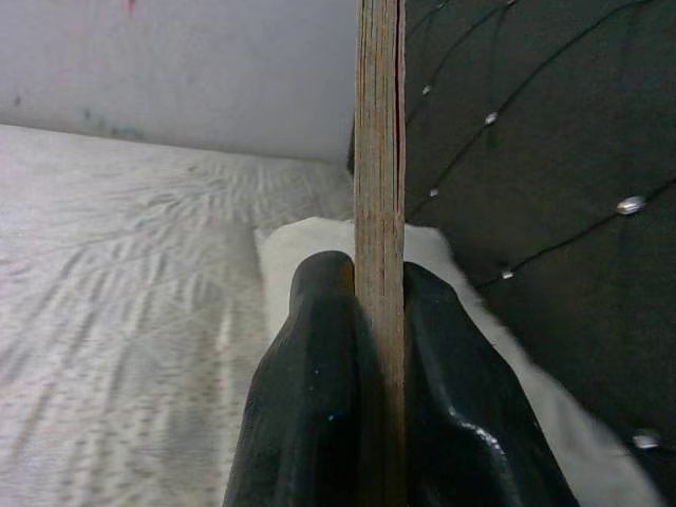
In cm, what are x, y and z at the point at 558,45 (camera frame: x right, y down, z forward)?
(28.7, -27.6, 57.3)

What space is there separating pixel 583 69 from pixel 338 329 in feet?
1.932

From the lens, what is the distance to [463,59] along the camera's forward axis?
0.785 m

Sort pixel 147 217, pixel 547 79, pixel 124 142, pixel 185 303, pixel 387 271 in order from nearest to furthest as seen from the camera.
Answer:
pixel 387 271 → pixel 547 79 → pixel 185 303 → pixel 147 217 → pixel 124 142

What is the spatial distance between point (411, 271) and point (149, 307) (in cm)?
68.4

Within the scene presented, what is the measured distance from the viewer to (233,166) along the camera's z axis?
130.0cm

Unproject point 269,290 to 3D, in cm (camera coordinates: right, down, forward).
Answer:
(-11.6, 6.0, 68.6)

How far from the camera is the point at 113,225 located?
2.894 feet

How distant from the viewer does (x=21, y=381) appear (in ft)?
1.707

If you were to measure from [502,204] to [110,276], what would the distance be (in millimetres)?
653

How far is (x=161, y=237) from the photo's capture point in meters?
0.880

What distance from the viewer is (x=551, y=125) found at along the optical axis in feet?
1.833

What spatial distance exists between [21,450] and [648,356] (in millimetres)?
635

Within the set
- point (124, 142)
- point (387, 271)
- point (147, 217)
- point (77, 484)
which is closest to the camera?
point (387, 271)

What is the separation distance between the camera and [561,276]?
0.520 m

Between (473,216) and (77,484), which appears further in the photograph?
(473,216)

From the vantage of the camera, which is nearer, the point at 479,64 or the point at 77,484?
the point at 77,484

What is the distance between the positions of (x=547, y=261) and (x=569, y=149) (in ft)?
0.458

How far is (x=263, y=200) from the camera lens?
3.713ft

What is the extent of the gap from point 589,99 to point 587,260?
0.622ft

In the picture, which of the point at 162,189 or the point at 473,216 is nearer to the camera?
the point at 473,216

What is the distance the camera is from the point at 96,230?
85.4cm

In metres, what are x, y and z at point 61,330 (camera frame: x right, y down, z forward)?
(-0.396, 0.109, 0.605)
